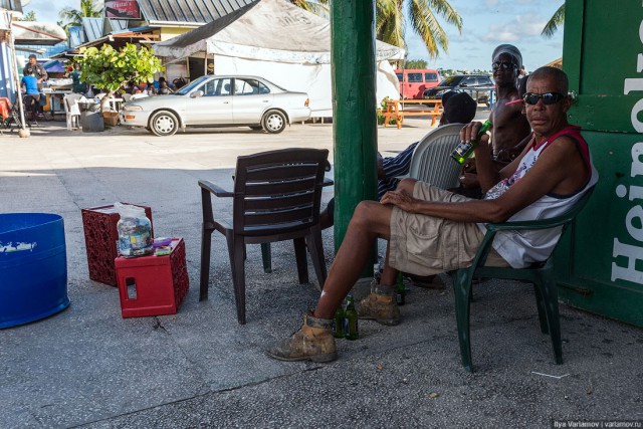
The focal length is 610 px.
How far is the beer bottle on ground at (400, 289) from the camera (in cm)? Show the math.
Endpoints: (398, 273), (402, 305)
Actual span ≈ 20.8 cm
Apparent span = √((402 - 398)² + (305 - 273)²) = 32 px
Distance = focal length · actual span / apparent span = 610 · 20.8 / 32 = 396.5 cm
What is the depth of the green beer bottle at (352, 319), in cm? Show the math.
Endpoints: (350, 293), (352, 340)
Actual span ≈ 25.6 cm
Apparent span = √((352 - 350)² + (340 - 293)²) = 47 px
Distance = focal length · actual span / apparent span = 610 · 25.6 / 47 = 332.3 cm
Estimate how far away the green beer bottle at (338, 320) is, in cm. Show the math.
Endpoints: (342, 303), (342, 338)
Actual span ≈ 19.6 cm
Apparent span = 338 - 303 = 35 px
Distance = focal length · actual span / apparent span = 610 · 19.6 / 35 = 341.6 cm
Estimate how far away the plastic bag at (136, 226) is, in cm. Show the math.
Endpoints: (132, 204), (136, 257)
Actual span ≈ 32.3 cm
Apparent span = √((136 - 132)² + (257 - 204)²) = 53 px
Distance = focal length · actual span / apparent span = 610 · 32.3 / 53 = 371.8 cm
